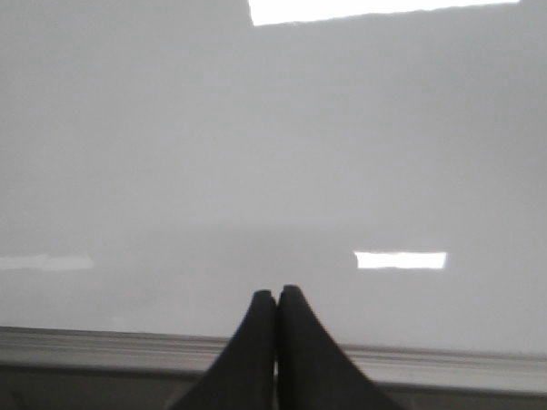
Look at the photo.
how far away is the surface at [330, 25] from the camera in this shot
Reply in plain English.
It's roughly 246 mm from the lens.
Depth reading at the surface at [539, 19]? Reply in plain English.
Somewhere near 231 mm.
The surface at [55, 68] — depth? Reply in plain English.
Depth: 269 mm.
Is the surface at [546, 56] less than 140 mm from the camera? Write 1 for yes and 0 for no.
0
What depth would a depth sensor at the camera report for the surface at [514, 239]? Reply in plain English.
It's 229 mm away.
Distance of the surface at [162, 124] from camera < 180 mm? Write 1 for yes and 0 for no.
0
